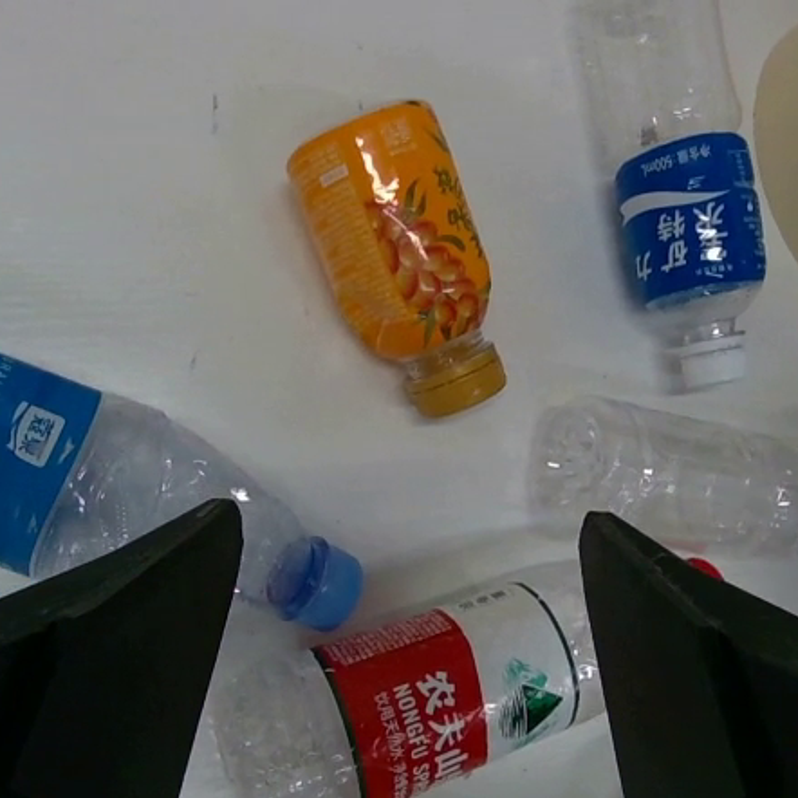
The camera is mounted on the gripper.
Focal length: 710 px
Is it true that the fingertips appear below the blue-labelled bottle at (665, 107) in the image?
Yes.
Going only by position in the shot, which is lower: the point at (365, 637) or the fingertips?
In the shot, the point at (365, 637) appears lower than the fingertips.
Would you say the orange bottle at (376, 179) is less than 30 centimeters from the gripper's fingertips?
yes
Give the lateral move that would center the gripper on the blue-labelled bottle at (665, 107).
I'd say 13.2 centimeters to the right.
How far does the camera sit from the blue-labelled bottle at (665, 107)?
Estimated at 39.2 centimeters.
